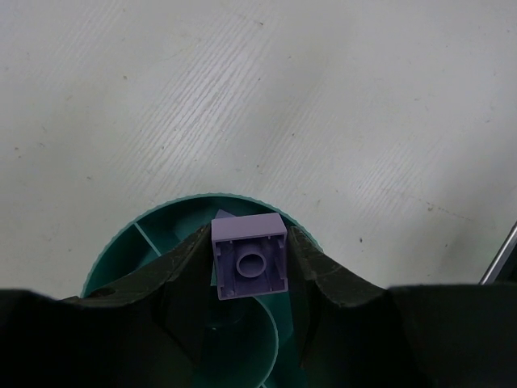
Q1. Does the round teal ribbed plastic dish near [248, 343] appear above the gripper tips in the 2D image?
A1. No.

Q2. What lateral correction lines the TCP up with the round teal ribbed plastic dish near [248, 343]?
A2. My estimate is 0.1 in to the left.

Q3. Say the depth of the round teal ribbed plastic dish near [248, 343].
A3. The camera is 8.0 in from the round teal ribbed plastic dish near [248, 343].

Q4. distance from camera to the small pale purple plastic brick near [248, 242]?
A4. About 5.4 in.

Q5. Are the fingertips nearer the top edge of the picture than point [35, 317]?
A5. Yes.

